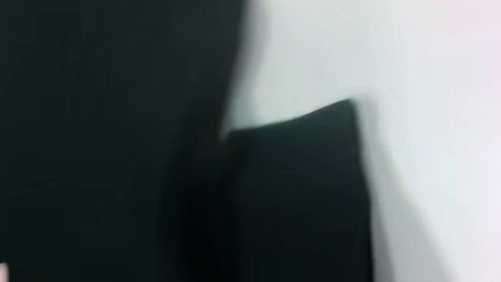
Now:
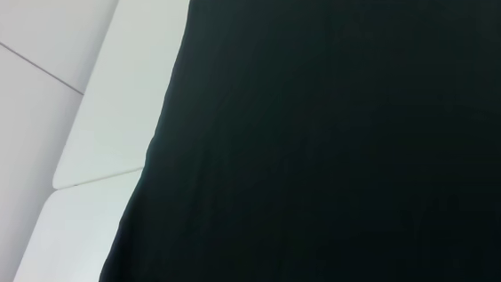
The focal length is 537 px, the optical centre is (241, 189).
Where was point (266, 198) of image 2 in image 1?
out of view
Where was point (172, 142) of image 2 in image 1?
out of view
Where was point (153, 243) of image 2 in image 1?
out of view
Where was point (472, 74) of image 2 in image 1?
out of view
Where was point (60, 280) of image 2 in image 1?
out of view
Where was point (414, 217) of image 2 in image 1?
[34, 117]
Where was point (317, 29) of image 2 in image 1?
out of view
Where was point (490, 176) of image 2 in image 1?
[88, 59]
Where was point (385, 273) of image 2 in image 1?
[16, 180]
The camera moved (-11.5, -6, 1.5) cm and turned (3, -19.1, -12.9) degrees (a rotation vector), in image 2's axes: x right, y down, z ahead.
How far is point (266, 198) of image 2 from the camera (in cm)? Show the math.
Match in image 1: out of view, so can't triangulate
Depth by eye ≈ 46.5 cm
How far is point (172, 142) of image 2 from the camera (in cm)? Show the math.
Match in image 1: out of view, so can't triangulate
Depth by eye ≈ 61.6 cm
